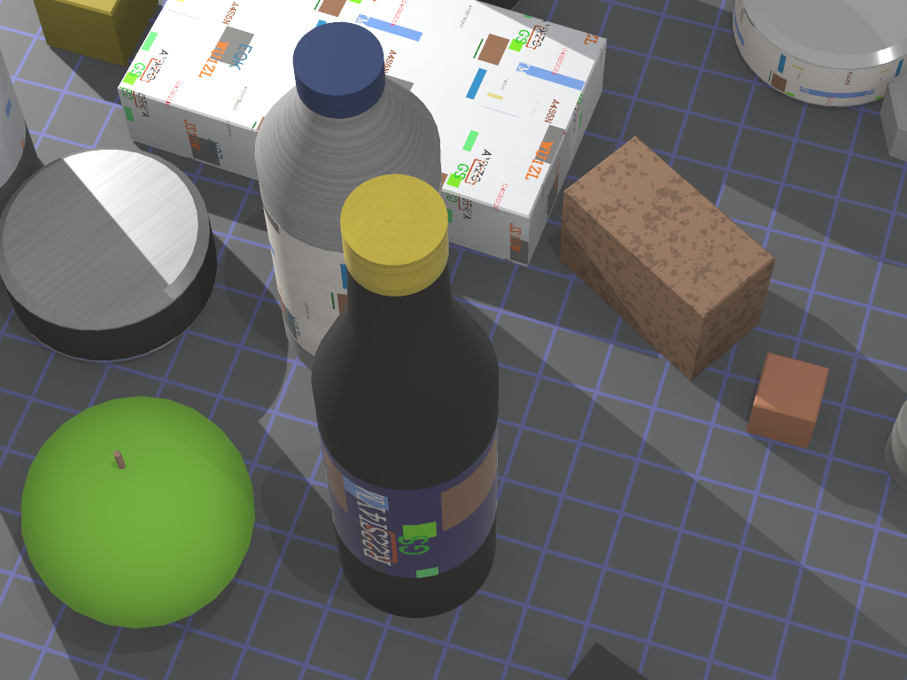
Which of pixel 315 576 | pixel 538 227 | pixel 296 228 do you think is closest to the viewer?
pixel 296 228

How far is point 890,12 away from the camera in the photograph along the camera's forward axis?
2.718 feet

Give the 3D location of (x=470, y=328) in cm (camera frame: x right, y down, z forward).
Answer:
(0.5, -0.3, 61.3)

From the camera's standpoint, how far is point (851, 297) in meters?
0.803

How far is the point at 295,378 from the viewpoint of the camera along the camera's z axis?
2.586ft

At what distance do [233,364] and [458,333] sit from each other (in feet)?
0.693

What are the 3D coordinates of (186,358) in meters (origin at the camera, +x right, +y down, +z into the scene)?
(-0.107, 0.007, 0.793)

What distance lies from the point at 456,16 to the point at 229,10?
9.5 centimetres

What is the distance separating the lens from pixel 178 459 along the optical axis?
0.690 m

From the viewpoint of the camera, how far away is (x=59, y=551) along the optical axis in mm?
685

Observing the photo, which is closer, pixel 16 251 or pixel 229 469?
pixel 229 469

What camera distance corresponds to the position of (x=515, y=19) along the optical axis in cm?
82.5

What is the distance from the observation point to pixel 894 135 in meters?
0.825

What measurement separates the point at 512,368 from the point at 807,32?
0.622ft

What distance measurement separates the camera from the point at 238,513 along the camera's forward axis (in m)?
0.702

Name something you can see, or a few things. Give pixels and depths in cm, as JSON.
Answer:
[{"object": "bottle", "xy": [407, 410], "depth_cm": 60.4}, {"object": "can", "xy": [107, 254], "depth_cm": 77.6}]

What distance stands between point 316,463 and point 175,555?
3.93 inches

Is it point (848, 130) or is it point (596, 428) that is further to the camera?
point (848, 130)
